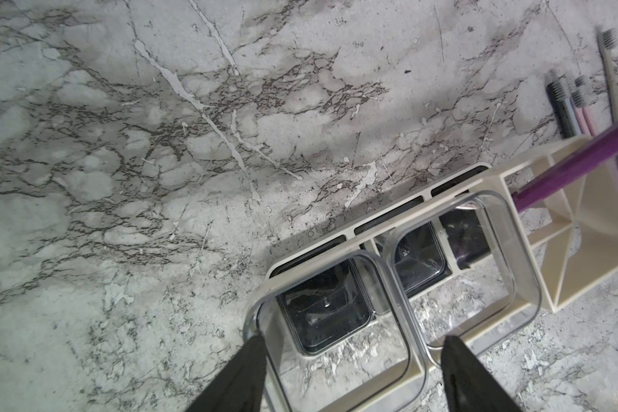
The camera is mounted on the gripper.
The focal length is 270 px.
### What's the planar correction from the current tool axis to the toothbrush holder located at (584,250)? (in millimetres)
right 155, down 24

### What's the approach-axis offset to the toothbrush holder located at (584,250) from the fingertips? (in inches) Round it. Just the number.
3

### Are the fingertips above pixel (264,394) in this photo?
yes

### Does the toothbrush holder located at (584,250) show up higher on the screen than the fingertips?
yes

